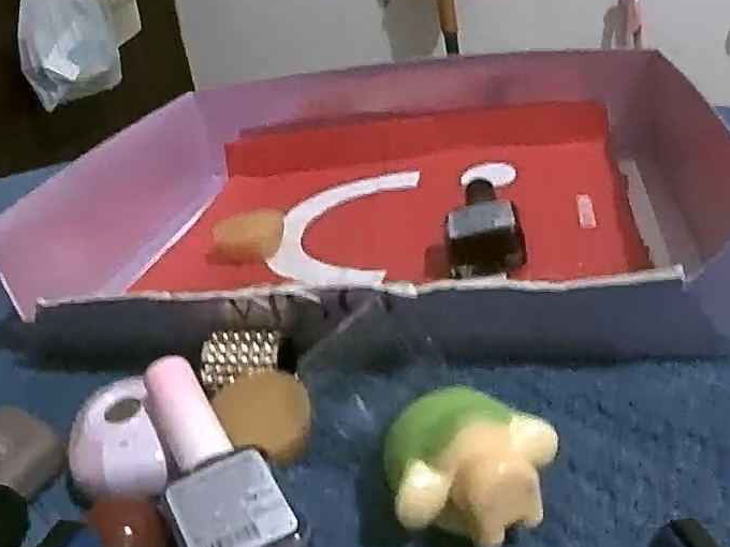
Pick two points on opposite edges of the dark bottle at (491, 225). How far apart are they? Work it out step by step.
Actual span: about 3.3 cm
Endpoints: (444, 229), (518, 224)
Apparent span = sqrt((518 - 444)^2 + (229 - 224)^2) = 74 px
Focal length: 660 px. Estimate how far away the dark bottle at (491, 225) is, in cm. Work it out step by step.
Distance = focal length * actual span / apparent span = 660 * 3.3 / 74 = 29.4 cm
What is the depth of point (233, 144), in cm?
43.3
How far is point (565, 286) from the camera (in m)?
0.202
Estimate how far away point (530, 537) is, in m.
0.170
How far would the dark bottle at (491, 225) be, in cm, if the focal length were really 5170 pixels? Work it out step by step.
Distance = focal length * actual span / apparent span = 5170 * 3.3 / 74 = 230.6 cm
